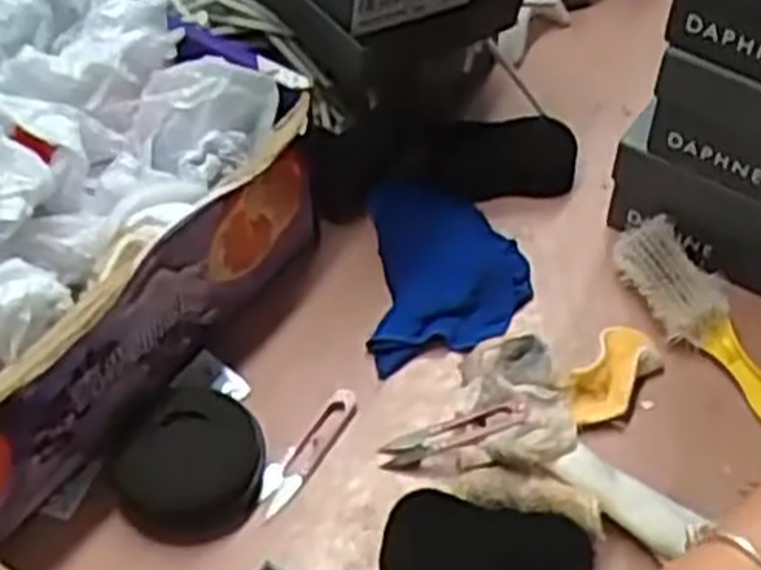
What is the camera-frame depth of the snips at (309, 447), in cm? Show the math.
Edges: (354, 393), (263, 514)
Actual size across the view ≈ 10.2 cm
Size in the image = √((354 - 263)² + (514 - 393)²) = 151 px
Focal length ≈ 1030 px
Depth = focal length × actual size / size in the image = 1030 × 10.2 / 151 = 69.6 cm
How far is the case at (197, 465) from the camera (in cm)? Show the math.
Edges: (187, 386), (187, 543)
Actual size across the view ≈ 10.1 cm
Size in the image = 543 - 386 = 157 px
Depth = focal length × actual size / size in the image = 1030 × 10.1 / 157 = 66.3 cm
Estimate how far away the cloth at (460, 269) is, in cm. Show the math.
Edges: (391, 183), (390, 377)
Actual size across the view ≈ 14.9 cm
Size in the image = √((391 - 390)² + (377 - 183)²) = 194 px
Depth = focal length × actual size / size in the image = 1030 × 14.9 / 194 = 79.1 cm
